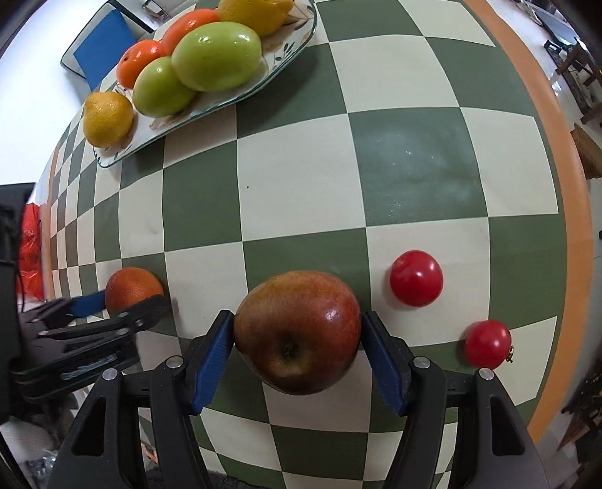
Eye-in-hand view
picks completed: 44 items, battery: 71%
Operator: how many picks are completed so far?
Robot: 44 items
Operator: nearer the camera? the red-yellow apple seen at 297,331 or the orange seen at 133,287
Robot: red-yellow apple
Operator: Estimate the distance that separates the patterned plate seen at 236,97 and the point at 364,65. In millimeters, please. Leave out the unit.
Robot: 91
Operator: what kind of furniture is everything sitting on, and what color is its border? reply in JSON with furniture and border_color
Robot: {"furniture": "table", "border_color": "orange-brown"}
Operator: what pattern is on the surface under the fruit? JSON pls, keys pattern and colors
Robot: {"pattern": "checkered", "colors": ["green", "white"]}
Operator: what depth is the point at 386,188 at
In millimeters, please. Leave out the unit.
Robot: 129
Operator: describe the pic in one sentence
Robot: A black gripper with blue pads is around a large reddish-brown fruit on a checkered table, with two small red tomatoes to the right and a plate of mixed fruit at the top left.
